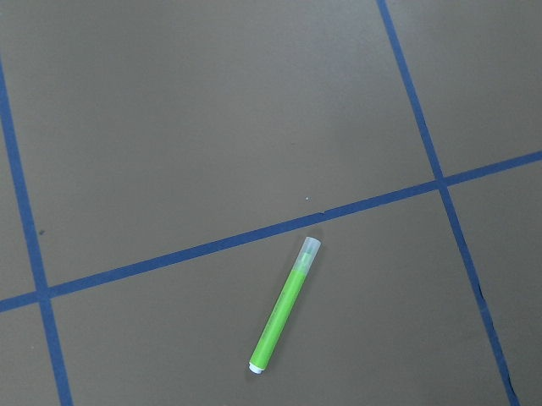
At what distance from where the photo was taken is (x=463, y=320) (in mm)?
399

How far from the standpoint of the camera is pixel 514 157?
1.418ft

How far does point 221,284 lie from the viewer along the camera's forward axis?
1.224ft

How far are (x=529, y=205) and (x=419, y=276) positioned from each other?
15.1 cm

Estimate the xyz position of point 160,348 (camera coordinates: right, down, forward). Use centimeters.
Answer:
(-10.1, 13.1, 35.9)

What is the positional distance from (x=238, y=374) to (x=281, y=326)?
0.195 feet

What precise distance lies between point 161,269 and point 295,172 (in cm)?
16.1

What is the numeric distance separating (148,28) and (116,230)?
20.7 cm

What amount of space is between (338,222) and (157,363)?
0.216 m

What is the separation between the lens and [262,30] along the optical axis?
0.414 m

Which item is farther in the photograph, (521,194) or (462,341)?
(521,194)

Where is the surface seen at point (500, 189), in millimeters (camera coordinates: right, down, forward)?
(248, -16, 425)

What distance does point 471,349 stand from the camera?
0.396m

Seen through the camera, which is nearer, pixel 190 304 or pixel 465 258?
pixel 190 304

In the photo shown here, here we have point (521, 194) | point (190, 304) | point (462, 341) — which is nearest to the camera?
point (190, 304)

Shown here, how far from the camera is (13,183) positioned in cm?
36.2

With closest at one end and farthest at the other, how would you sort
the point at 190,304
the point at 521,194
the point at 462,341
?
the point at 190,304 < the point at 462,341 < the point at 521,194

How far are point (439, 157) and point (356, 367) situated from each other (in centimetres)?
23.3

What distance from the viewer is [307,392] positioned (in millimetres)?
370

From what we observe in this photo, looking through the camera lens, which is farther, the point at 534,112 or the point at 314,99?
the point at 534,112

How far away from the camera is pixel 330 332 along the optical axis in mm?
380

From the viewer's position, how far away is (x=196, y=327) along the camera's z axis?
0.365 m

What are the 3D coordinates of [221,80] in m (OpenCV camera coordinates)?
(-0.050, -0.126, 0.401)
